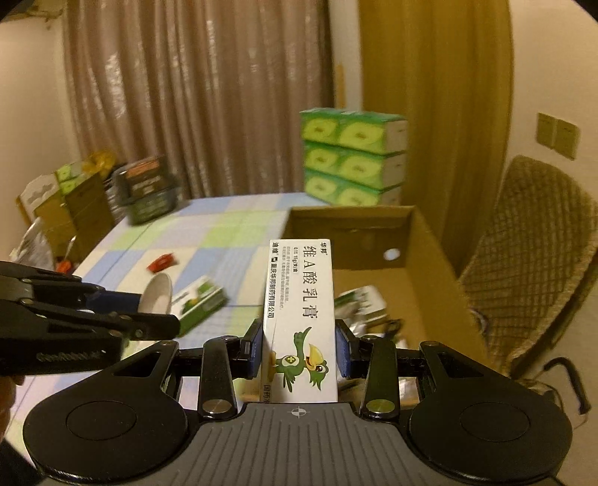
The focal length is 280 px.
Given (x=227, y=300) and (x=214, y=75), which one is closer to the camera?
(x=227, y=300)

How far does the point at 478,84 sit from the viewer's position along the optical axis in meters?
0.57

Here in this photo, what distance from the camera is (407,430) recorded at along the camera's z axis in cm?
4.9

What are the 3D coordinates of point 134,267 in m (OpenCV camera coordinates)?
(-0.376, 0.019, 0.573)

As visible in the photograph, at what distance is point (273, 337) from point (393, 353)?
0.06 meters

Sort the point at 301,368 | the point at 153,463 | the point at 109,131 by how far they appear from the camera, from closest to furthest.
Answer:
1. the point at 153,463
2. the point at 301,368
3. the point at 109,131

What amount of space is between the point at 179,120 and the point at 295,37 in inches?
31.45

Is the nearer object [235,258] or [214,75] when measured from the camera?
[235,258]

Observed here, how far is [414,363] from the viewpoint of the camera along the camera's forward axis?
0.276ft

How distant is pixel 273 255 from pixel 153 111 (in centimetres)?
169.5

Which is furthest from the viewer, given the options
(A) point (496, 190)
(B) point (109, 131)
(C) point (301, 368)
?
(B) point (109, 131)

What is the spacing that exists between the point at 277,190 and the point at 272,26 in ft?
3.30

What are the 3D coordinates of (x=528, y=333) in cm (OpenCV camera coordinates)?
(58.5, 18.7, 50.9)

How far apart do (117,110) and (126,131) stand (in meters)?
0.17

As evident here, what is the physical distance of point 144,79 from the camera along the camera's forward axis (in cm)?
121.8

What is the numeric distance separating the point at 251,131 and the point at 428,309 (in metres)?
1.46

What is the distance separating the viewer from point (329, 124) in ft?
2.02

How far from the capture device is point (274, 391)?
4.48 inches

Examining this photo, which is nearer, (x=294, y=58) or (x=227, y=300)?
(x=227, y=300)

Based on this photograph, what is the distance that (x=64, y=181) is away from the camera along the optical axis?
1139mm

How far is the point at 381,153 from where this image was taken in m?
0.54

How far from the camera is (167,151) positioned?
147.6 cm

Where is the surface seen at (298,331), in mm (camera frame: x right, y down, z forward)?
(1, 34, 129)
